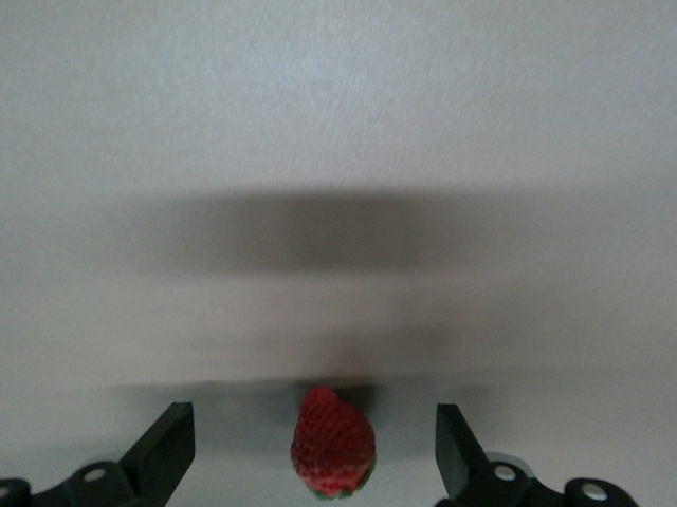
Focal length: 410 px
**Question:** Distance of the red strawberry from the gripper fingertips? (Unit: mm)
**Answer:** The red strawberry sits 26 millimetres from the gripper's fingertips.

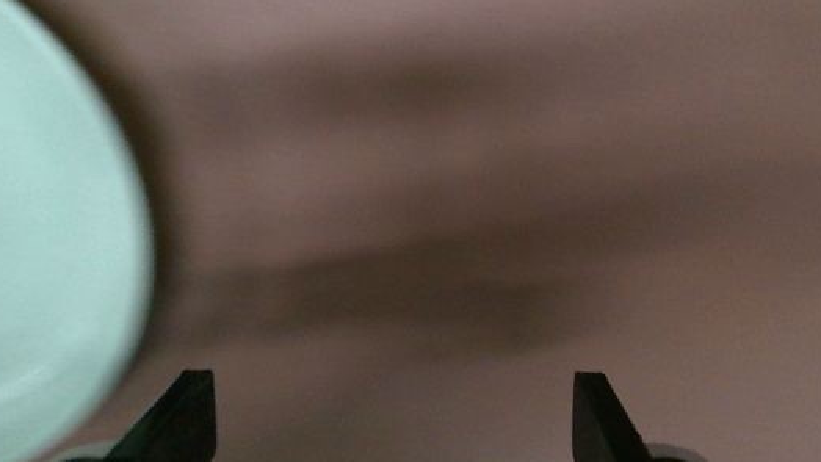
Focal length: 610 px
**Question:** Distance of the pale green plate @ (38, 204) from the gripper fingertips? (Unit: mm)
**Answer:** The pale green plate sits 138 millimetres from the gripper's fingertips.

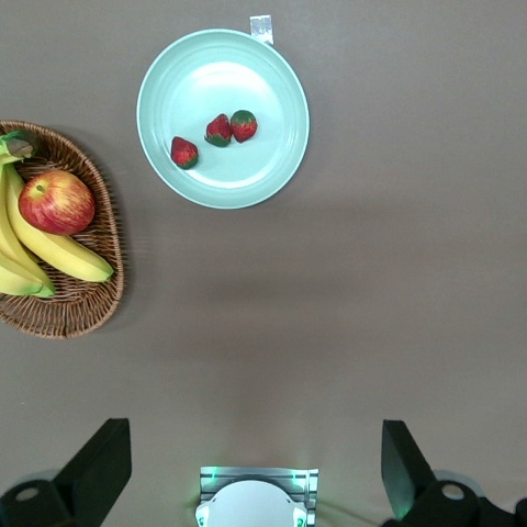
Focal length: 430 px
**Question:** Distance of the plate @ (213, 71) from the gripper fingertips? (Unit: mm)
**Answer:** The plate @ (213, 71) sits 442 millimetres from the gripper's fingertips.

